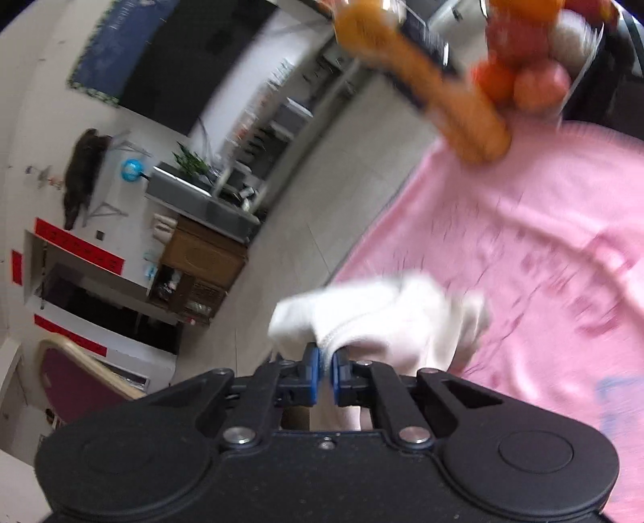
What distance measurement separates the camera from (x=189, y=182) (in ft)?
6.31

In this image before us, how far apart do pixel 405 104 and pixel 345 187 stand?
540 mm

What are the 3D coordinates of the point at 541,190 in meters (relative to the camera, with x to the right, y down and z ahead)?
(0.237, -0.099, 0.260)

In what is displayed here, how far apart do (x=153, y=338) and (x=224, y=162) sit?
2.45 meters

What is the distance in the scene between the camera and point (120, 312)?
116.74 inches

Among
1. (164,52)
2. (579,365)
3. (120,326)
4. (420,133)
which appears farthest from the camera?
(120,326)

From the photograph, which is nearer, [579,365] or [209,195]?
[579,365]

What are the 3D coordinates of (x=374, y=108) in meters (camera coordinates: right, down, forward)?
(0.265, -0.993, 1.528)

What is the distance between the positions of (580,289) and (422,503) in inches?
10.59

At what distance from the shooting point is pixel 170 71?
4.855 ft

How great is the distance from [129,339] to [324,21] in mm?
3688

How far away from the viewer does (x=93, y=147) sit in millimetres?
1477

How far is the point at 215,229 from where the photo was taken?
2.13 meters

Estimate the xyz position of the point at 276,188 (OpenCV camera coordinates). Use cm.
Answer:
(-40.1, -69.0, 220.1)

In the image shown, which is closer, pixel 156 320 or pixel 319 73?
pixel 319 73

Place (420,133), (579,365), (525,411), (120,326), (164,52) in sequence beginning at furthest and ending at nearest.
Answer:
(120,326), (164,52), (420,133), (579,365), (525,411)

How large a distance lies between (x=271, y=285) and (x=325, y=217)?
1.655 feet

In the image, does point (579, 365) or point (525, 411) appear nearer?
point (525, 411)

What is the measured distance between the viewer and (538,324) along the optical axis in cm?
22.5

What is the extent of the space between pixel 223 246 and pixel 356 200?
1216mm

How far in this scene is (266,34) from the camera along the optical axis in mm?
1533

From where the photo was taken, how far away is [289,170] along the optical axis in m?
2.15

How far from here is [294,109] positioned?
68.89 inches
